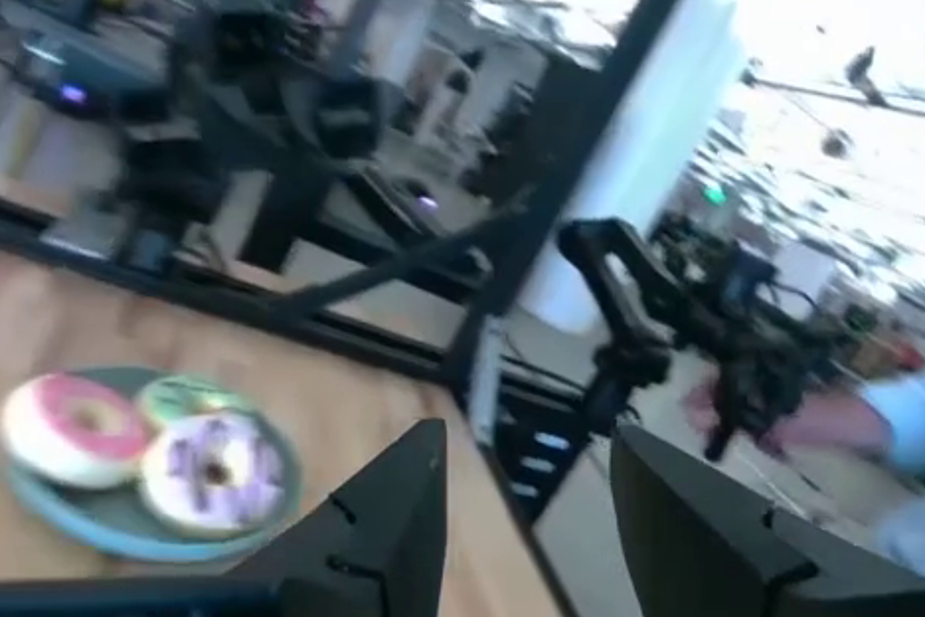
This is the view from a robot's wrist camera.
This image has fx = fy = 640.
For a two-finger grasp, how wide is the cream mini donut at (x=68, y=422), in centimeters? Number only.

7.5

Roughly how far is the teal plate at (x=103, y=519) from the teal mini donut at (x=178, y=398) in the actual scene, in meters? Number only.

0.090

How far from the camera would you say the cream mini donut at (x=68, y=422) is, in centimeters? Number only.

33.9

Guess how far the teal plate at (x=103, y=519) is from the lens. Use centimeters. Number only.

33.9

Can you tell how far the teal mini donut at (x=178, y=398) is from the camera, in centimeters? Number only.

40.8

